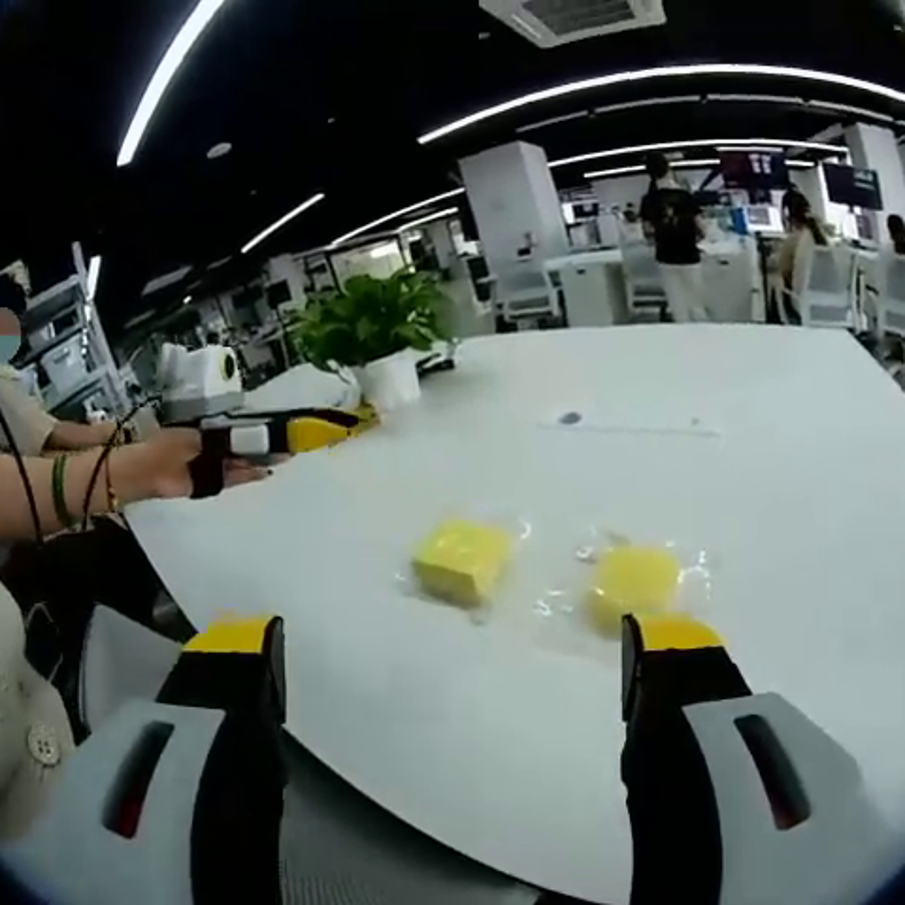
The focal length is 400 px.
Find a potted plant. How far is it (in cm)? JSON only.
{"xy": [362, 329], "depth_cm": 75.4}
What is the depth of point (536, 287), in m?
3.236
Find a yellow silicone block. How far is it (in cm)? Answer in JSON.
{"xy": [462, 555], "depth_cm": 38.7}
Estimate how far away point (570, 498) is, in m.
0.477
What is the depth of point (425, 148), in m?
3.972
